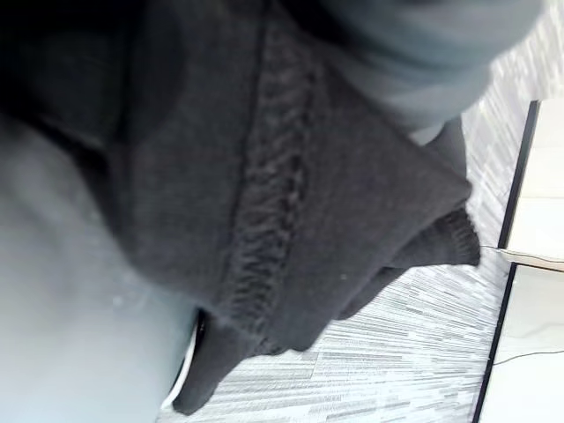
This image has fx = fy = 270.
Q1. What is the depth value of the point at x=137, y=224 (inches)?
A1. Approx. 2.7in

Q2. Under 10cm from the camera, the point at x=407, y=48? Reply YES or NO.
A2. YES

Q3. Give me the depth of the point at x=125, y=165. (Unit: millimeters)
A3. Approx. 65mm

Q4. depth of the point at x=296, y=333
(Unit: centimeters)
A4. Approx. 8.1cm

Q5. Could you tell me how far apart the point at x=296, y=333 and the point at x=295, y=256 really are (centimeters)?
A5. Approx. 2.7cm

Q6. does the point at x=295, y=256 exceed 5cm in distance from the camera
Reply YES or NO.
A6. YES

